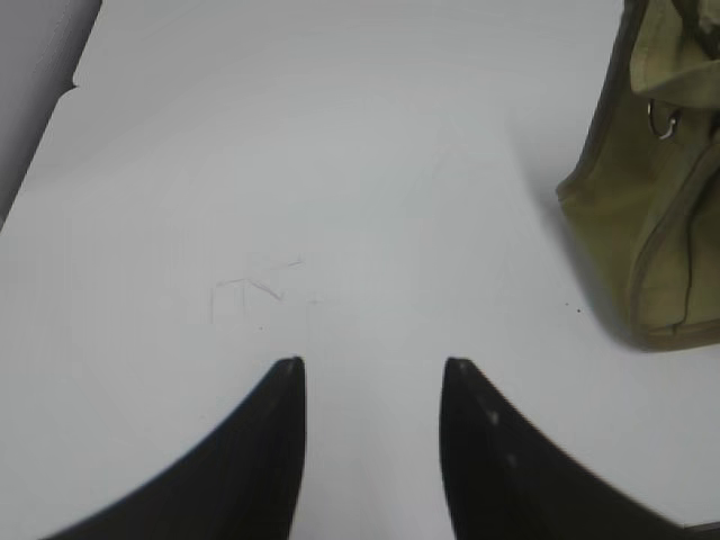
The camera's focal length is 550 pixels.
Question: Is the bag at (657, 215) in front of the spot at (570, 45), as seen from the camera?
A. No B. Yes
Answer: B

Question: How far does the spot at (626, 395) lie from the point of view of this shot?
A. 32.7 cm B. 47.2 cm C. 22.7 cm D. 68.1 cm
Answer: A

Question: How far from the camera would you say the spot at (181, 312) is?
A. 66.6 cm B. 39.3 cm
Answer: B

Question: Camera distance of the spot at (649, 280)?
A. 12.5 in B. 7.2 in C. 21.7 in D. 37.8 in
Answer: A

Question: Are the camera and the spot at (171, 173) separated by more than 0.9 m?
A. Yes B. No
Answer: B

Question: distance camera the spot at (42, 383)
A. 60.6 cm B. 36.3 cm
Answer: B

